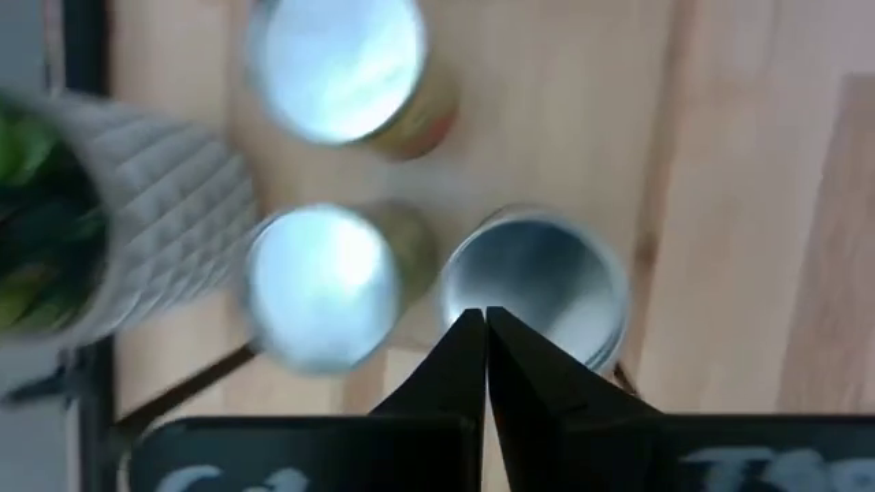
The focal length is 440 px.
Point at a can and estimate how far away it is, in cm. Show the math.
Position in the image: (342, 260)
Edges: (335, 204), (342, 372)
Size in pixels = √((342 − 335)² + (372 − 204)²) = 168 px
Real size ≈ 6.7 cm
Distance = focal length × real size / size in pixels = 440 × 6.7 / 168 = 17.5 cm
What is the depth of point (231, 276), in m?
0.31
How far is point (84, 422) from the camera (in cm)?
35.0
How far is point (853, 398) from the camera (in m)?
0.28
